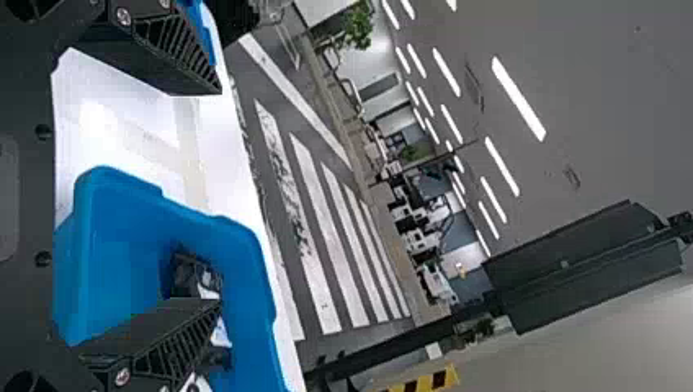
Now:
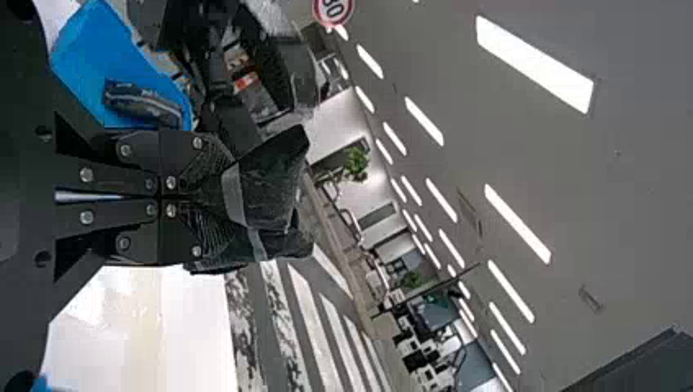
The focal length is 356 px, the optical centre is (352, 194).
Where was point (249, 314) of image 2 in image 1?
[256, 177]
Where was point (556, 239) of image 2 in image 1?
[554, 118]
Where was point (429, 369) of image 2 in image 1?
[418, 232]
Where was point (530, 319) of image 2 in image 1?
[516, 193]
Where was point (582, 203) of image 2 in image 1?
[588, 82]
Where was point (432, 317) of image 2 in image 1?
[426, 188]
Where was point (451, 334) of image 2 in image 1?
[442, 203]
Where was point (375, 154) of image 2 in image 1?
[380, 17]
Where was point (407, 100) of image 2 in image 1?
out of view
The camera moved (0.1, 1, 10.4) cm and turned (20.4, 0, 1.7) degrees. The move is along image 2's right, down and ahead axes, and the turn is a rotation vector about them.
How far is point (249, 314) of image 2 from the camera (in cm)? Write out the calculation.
In image 1: (256, 177)
Lens distortion: small
With the camera's turn undone = (256, 177) rotated by (-20.4, 0, -1.7) degrees = (253, 310)
Shift in x = 253 - 249 = 4 px, too small to triangulate
Estimated depth: about 247.3 cm
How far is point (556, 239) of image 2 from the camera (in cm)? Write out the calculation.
In image 1: (554, 118)
Lens distortion: small
With the camera's turn undone = (554, 118) rotated by (-20.4, 0, -1.7) degrees = (551, 240)
Shift in x = 551 - 556 = -5 px, too small to triangulate
Estimated depth: about 382.8 cm
